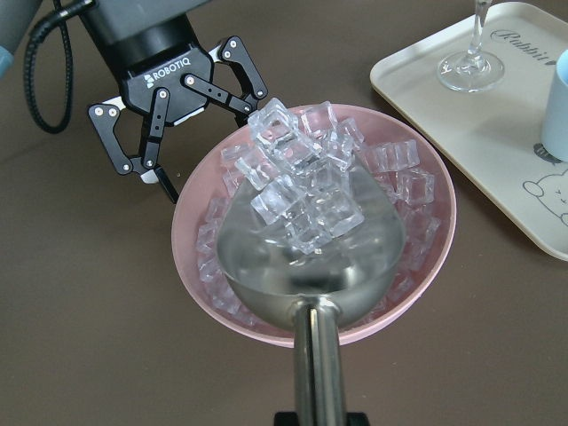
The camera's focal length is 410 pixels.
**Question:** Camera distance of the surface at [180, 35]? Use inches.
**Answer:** About 11.7 inches

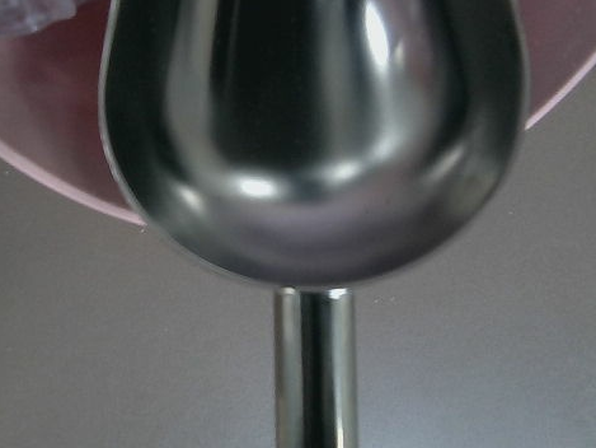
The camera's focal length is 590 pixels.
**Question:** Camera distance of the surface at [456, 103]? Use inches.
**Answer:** About 5.3 inches

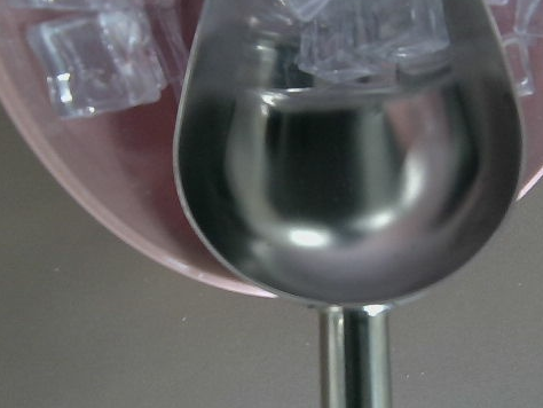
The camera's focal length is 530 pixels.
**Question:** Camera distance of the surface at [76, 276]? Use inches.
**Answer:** About 8.9 inches

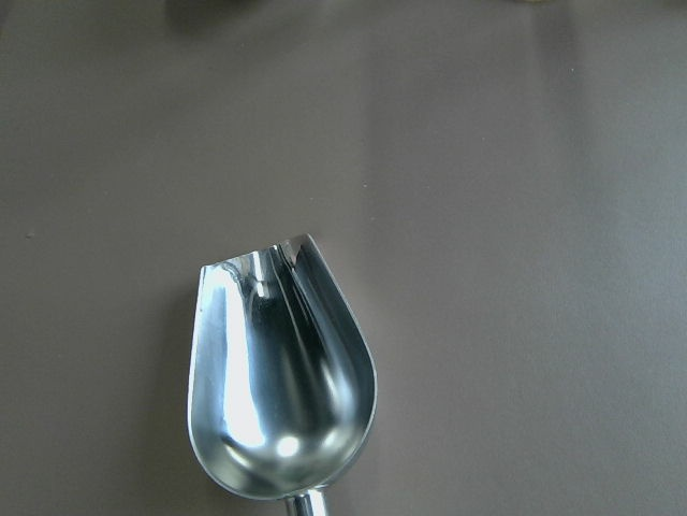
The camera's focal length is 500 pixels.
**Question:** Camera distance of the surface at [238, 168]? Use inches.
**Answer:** About 13.3 inches

